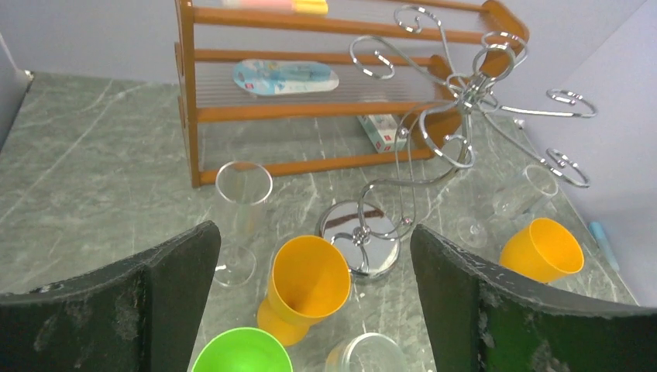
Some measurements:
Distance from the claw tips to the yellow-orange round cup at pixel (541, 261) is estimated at 416 mm.
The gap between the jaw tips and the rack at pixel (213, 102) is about 358 mm.
